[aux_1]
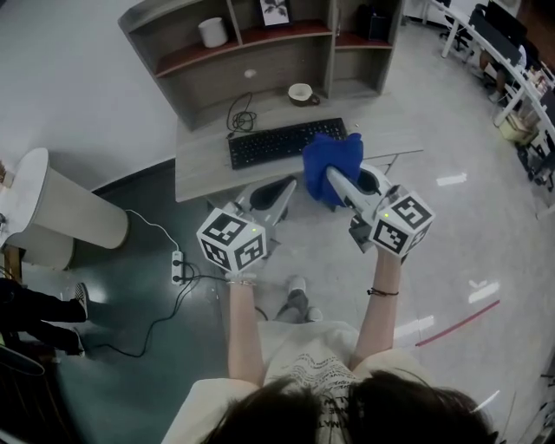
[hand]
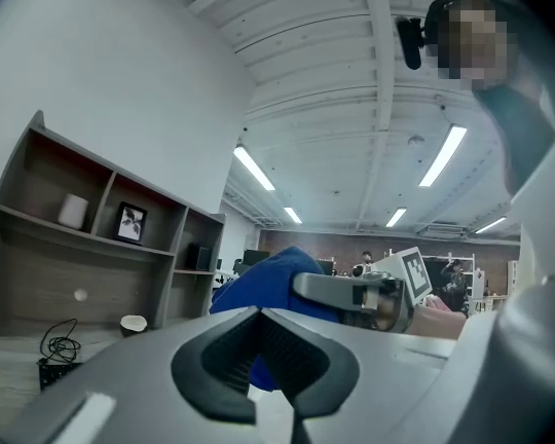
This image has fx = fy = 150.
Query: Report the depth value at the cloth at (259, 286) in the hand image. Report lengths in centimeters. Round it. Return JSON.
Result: {"estimate_cm": 15}
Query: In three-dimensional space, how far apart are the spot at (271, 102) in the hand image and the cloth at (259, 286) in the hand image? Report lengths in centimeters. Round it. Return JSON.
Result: {"estimate_cm": 229}
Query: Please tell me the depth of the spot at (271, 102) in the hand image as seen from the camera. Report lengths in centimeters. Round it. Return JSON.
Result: {"estimate_cm": 176}
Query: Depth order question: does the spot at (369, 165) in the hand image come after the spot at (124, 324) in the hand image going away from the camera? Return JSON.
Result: {"estimate": true}
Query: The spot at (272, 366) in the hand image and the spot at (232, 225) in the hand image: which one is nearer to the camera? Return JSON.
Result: {"estimate": "spot at (272, 366) in the hand image"}
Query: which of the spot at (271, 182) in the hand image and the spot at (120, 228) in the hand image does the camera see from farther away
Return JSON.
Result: {"estimate": "spot at (271, 182) in the hand image"}
